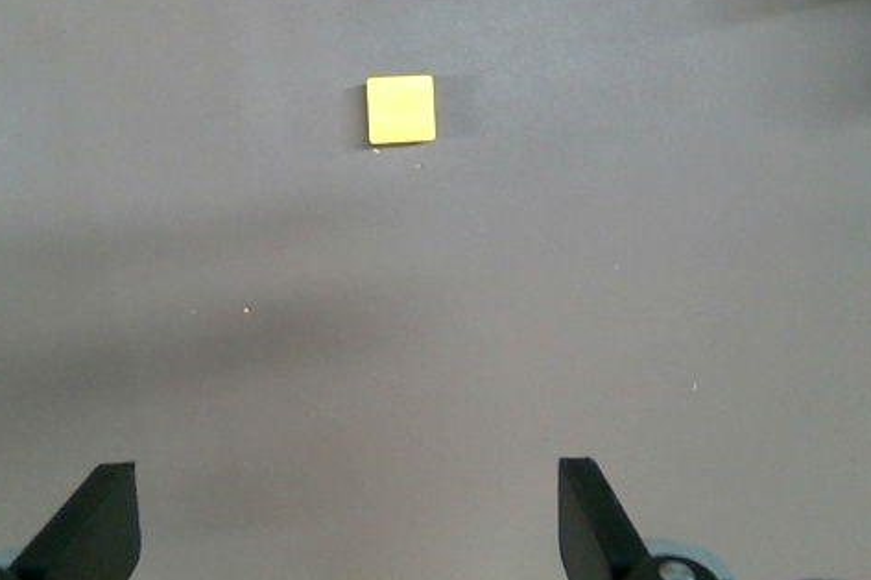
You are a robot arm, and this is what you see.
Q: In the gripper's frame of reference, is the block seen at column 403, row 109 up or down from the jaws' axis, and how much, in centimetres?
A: Up: 9.3 centimetres.
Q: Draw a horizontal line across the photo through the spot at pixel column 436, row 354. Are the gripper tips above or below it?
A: Below.
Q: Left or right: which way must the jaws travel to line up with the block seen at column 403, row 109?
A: Right.
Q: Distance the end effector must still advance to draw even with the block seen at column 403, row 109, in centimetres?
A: 38.7 centimetres.
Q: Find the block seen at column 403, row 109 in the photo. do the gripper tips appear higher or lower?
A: Lower.
